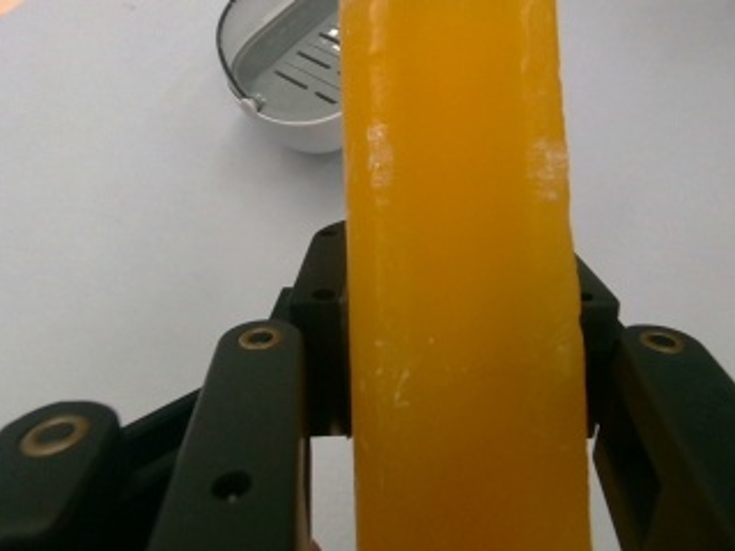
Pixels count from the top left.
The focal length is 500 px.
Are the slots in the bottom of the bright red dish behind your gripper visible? Slots are visible, but the dish is silver-grey, not red.
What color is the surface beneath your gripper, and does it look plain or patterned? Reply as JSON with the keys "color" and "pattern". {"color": "white", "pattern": "plain"}
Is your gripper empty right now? No, it's holding something.
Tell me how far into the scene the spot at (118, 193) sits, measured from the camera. 0.273 metres.
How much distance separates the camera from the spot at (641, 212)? 0.257 metres.
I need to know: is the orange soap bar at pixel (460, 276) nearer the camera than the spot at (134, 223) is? Yep.
